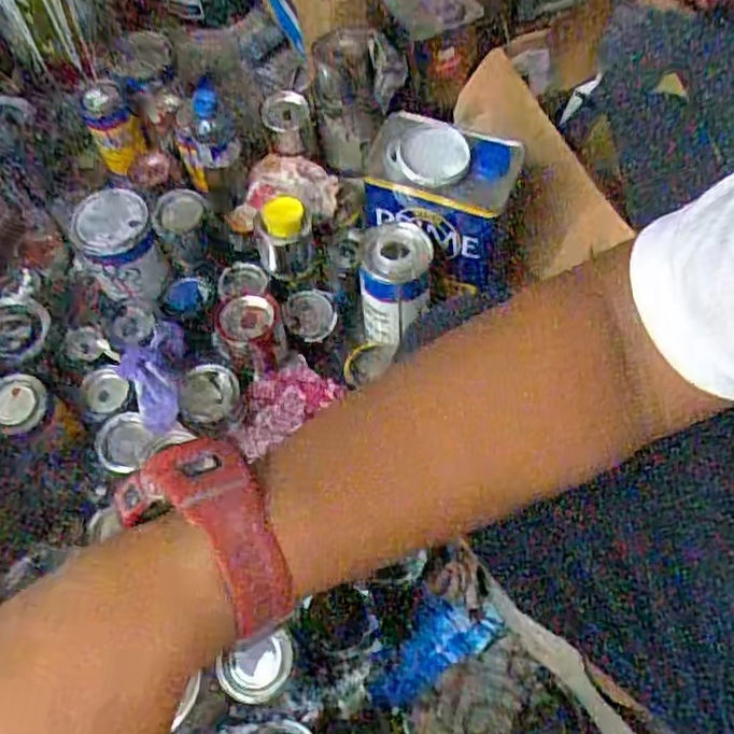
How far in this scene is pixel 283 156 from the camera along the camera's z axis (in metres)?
0.97

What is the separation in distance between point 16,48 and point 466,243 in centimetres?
74.7

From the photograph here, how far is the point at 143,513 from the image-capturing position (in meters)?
0.27

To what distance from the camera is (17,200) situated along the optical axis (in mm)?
978

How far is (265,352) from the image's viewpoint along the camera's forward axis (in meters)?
0.83

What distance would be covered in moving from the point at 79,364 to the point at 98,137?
34.3 centimetres

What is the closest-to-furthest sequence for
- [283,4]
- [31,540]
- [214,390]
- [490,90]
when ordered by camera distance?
[31,540], [214,390], [490,90], [283,4]

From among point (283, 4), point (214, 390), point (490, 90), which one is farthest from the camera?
point (283, 4)

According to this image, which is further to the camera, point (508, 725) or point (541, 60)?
point (541, 60)

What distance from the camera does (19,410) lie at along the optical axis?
78.4 cm

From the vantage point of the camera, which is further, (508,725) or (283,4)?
(283,4)

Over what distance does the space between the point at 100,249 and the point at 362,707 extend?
0.61 meters

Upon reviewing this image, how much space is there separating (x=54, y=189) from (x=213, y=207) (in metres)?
0.29

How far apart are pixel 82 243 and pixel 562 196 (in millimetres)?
577

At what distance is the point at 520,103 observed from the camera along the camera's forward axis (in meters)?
1.05

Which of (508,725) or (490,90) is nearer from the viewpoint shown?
(508,725)

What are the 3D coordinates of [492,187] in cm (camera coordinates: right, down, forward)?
(13.1, -18.8, 74.8)

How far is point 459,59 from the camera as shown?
969 mm

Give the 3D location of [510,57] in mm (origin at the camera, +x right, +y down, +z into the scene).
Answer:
(190, -408, 943)

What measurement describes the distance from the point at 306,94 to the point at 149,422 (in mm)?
487

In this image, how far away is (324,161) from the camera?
1.00 metres

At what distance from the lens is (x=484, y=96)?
0.98 meters

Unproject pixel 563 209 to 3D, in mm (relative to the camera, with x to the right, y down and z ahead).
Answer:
(217, -174, 790)
